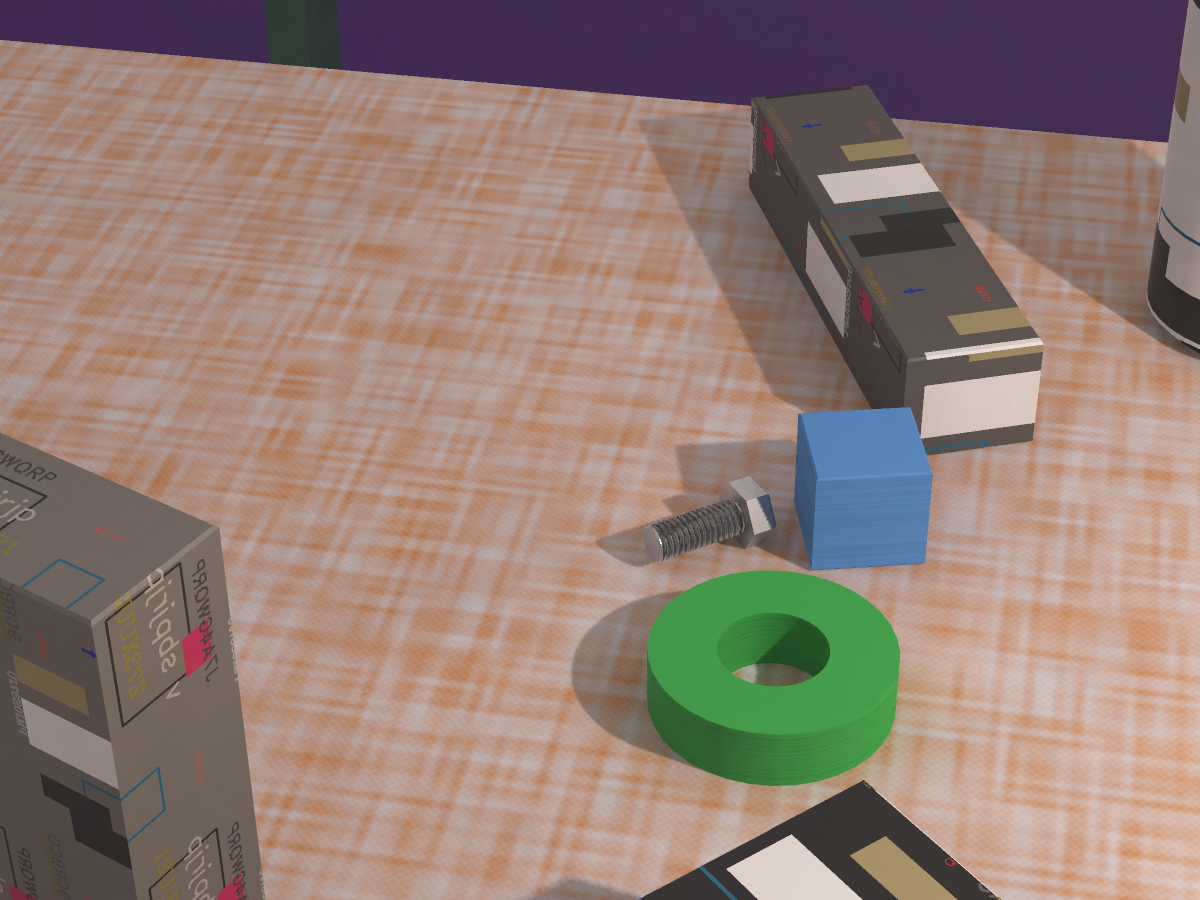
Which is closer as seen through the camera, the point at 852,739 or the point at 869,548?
the point at 852,739

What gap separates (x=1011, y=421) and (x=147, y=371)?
294 millimetres

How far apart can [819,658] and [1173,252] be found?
0.735ft

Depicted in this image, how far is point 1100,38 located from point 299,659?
6.702 feet

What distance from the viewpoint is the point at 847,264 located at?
822 mm

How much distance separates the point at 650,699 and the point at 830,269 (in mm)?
212

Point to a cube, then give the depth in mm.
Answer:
(862, 488), 730 mm

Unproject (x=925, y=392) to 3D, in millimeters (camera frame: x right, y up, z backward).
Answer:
(104, 18, -780)

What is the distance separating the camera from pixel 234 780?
54.0cm

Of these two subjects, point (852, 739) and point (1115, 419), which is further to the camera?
point (1115, 419)

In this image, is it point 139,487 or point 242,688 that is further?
point 139,487

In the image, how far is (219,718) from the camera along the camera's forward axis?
20.76 inches

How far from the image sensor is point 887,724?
68.3 centimetres

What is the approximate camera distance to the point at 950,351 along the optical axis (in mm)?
775

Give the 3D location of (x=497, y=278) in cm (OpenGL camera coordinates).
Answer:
(-3.7, 6.2, -88.7)

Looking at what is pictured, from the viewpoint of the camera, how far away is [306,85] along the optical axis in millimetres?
1012

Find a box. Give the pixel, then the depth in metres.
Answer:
(893, 270), 0.815 metres

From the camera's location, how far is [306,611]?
2.408 feet

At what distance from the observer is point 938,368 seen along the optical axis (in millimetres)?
775
